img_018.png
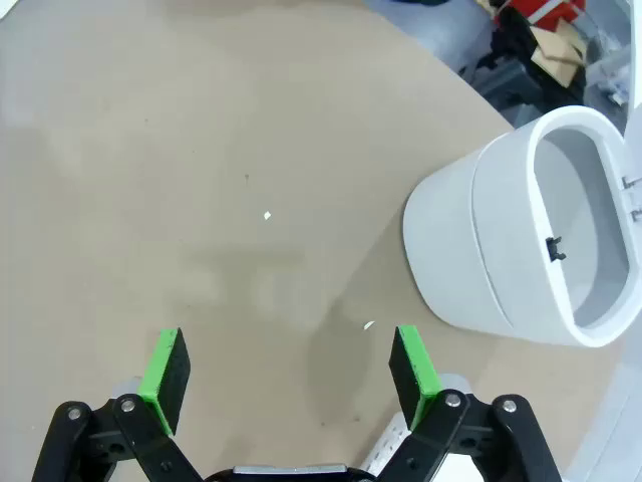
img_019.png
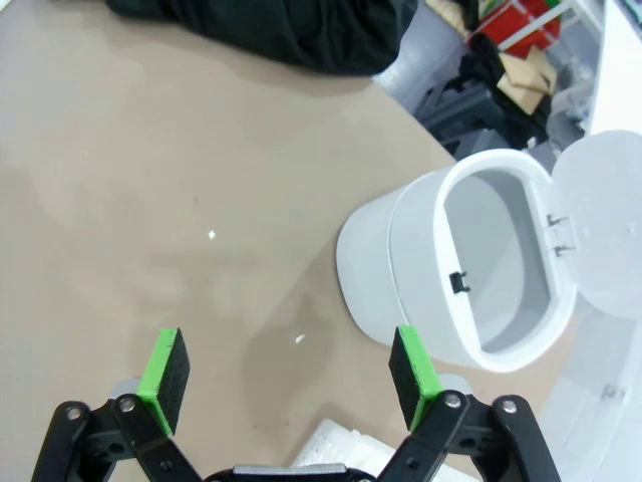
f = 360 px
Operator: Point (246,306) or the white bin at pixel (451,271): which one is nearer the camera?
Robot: white bin at pixel (451,271)
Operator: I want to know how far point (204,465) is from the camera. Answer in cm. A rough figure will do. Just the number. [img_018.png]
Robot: 22
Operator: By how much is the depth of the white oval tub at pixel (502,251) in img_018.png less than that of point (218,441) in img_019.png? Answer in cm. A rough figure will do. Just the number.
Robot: 9
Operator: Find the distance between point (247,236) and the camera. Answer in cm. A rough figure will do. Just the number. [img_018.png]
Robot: 25
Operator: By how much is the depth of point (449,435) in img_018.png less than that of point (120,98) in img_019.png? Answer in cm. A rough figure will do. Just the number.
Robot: 17
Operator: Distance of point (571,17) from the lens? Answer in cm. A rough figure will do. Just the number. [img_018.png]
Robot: 115
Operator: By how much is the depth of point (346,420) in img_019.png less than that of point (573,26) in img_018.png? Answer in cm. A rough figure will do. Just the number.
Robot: 91
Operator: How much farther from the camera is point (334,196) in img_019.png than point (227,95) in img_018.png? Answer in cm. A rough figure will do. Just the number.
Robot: 6
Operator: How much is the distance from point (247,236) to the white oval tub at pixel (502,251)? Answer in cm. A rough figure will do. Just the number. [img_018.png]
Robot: 16
